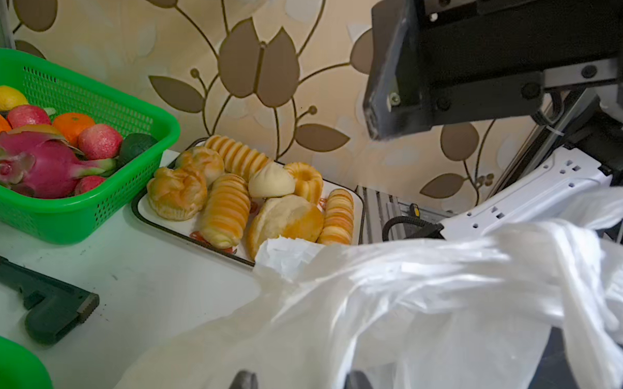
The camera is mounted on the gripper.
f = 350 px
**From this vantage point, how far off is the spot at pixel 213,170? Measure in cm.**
57.8

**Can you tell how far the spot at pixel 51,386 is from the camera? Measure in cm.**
24.6

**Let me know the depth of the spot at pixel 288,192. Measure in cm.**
56.0

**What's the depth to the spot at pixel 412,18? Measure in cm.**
16.0

